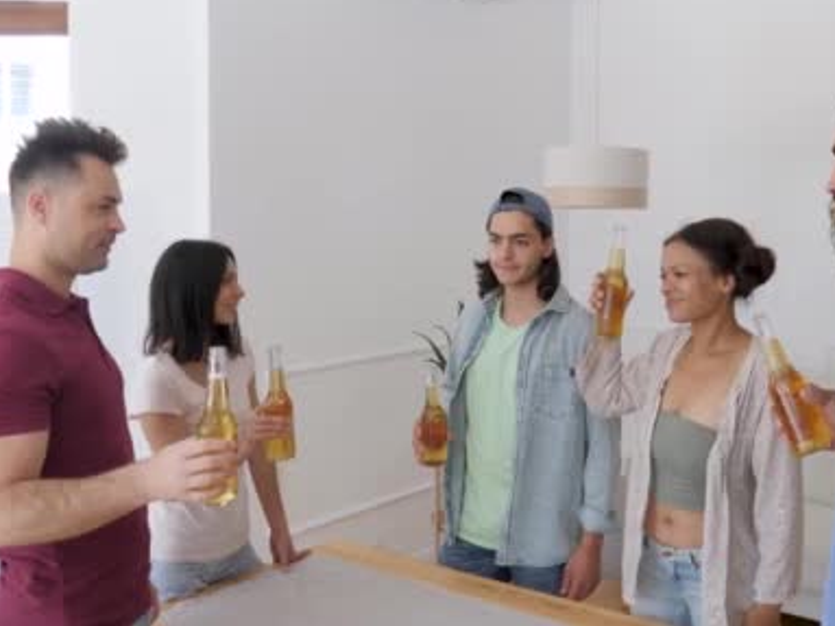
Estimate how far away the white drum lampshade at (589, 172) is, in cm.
370.5
